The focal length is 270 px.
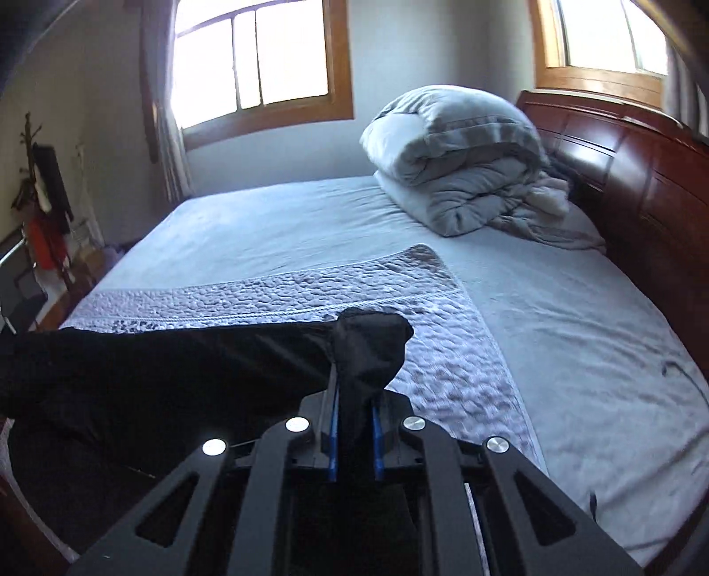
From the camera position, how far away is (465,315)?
47.9cm

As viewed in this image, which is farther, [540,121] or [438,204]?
[540,121]

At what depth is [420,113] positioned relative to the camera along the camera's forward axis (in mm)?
753

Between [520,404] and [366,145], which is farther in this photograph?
[366,145]

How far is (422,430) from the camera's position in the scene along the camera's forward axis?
0.07 meters

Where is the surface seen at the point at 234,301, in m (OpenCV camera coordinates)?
(-0.284, 0.000, 0.605)

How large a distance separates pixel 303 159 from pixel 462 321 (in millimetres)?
1782

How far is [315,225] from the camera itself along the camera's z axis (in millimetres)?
913

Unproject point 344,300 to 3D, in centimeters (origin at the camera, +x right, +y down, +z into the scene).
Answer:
(-2.0, -0.2, 56.4)

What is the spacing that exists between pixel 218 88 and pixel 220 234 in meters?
1.58

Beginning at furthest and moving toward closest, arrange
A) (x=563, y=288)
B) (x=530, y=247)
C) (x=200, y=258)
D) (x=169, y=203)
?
1. (x=169, y=203)
2. (x=200, y=258)
3. (x=530, y=247)
4. (x=563, y=288)

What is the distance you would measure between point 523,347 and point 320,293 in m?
0.43

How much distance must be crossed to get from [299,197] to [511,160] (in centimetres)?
91.2

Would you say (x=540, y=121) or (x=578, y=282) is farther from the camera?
(x=540, y=121)

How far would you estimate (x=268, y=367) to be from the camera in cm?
18.7

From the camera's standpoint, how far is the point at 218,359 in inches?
7.46

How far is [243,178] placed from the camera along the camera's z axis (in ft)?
5.91

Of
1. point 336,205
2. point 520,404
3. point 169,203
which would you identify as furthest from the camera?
point 169,203

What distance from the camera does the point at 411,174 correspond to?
783mm

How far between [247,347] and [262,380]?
0.095 feet

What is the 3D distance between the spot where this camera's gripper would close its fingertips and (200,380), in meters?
0.14

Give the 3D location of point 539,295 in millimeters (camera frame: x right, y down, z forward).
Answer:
(409, -13, 501)

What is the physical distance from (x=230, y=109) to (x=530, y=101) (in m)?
2.06

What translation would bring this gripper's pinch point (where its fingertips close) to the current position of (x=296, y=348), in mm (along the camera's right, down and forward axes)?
(-43, -2, 64)

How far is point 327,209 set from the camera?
40.41 inches

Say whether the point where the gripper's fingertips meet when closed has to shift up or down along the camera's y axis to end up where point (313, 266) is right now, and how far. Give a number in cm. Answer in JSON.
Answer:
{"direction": "up", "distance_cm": 12.7}

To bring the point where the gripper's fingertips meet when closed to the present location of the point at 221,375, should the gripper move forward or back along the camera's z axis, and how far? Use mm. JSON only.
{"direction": "forward", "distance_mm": 56}
